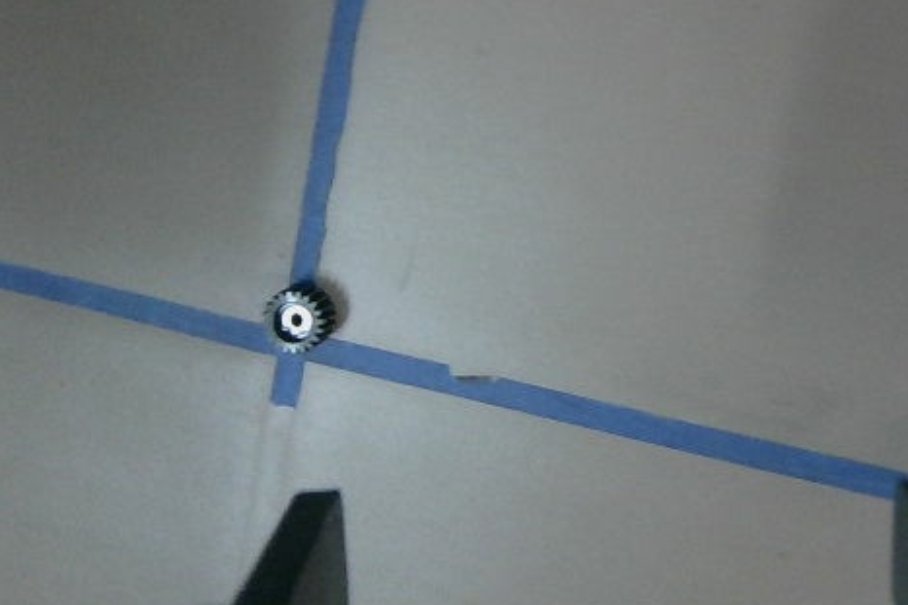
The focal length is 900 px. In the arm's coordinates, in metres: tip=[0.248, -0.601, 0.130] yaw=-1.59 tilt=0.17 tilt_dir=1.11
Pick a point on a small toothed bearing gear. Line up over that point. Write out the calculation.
Small toothed bearing gear: pixel (298, 310)
Going straight down, the gripper lands at: (647, 342)
Error right in the picture ≈ -0.115 m
Error up in the picture ≈ 0.011 m
Picture right, in the arm's axes = (cos(yaw), sin(yaw)) = (cos(-1.59), sin(-1.59)) = (-0.019, -1.000)
Picture up, in the arm's axes = (-sin(yaw), cos(yaw)) = (1.000, -0.019)
Move = error right · picture right + error up · picture up = -0.115 · (-0.019, -1.000) + 0.011 · (1.000, -0.019) = (0.013, 0.115) m
New position = tip + move = (0.248, -0.601) + (0.013, 0.115) = (0.261, -0.486) m
Length of the move = √(0.013² + 0.115²) = 0.116 m
Lined up before moving (within 0.02 m)? 0.116 ≥ 0.02, so no
